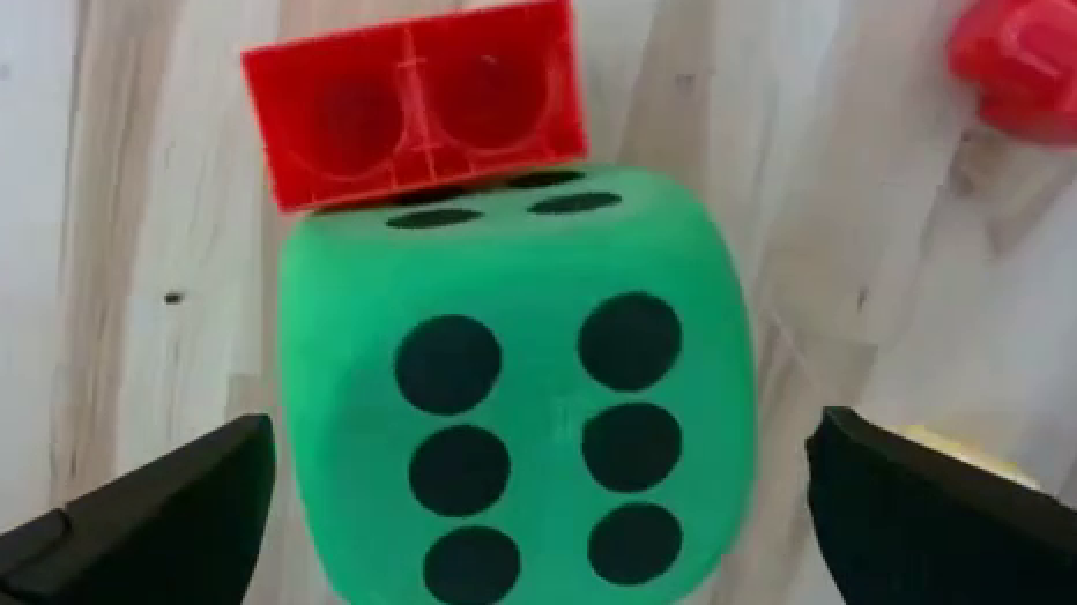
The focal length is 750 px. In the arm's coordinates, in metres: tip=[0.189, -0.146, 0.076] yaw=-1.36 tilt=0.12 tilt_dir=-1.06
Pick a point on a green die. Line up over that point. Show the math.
Green die: at (509, 426)
Where the gripper would land: (537, 441)
Gap right in the picture ≈ -0.004 m
Gap up in the picture ≈ 0.003 m
Picture right, in the arm's axes = (cos(yaw), sin(yaw)) = (cos(-1.36), sin(-1.36)) = (0.209, -0.978)
Picture up, in the arm's axes = (-sin(yaw), cos(yaw)) = (0.978, 0.209)
Move = gap right * picture right + gap up * picture up = -0.004 * (0.209, -0.978) + 0.003 * (0.978, 0.209) = (0.002, 0.005) m
New position = tip + move = (0.189, -0.146) + (0.002, 0.005) = (0.191, -0.141) m
Length of the move = sqrt(0.002^2 + 0.005^2) = 0.005 m
Lined up to begin with (within 0.02 m)? 0.005 < 0.02, so yes
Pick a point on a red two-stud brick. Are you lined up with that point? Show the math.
Red two-stud brick: at (412, 98)
Where the gripper would land: (537, 441)
Gap right in the picture ≈ -0.015 m
Gap up in the picture ≈ 0.047 m
Picture right, in the arm's axes = (cos(yaw), sin(yaw)) = (cos(-1.36), sin(-1.36)) = (0.209, -0.978)
Picture up, in the arm's axes = (-sin(yaw), cos(yaw)) = (0.978, 0.209)
Move = gap right * picture right + gap up * picture up = -0.015 * (0.209, -0.978) + 0.047 * (0.978, 0.209) = (0.043, 0.024) m
New position = tip + move = (0.189, -0.146) + (0.043, 0.024) = (0.232, -0.122) m
Length of the move = sqrt(0.043^2 + 0.024^2) = 0.049 m
Lined up (within 0.02 m)? 0.049 >= 0.02, so no
